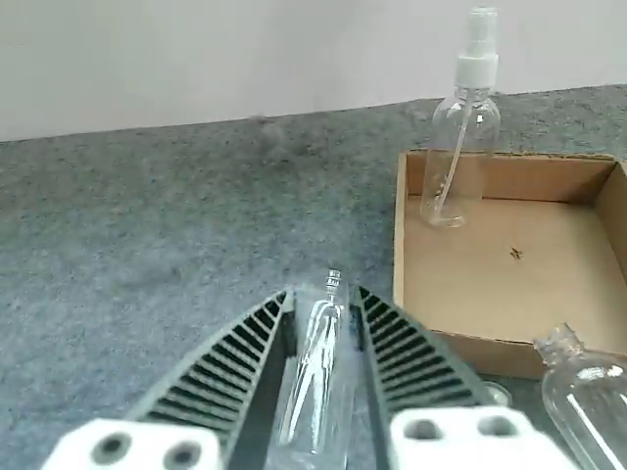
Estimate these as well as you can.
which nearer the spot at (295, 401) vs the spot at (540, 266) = the spot at (295, 401)
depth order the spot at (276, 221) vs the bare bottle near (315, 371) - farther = the spot at (276, 221)
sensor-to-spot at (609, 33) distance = 41.4 cm
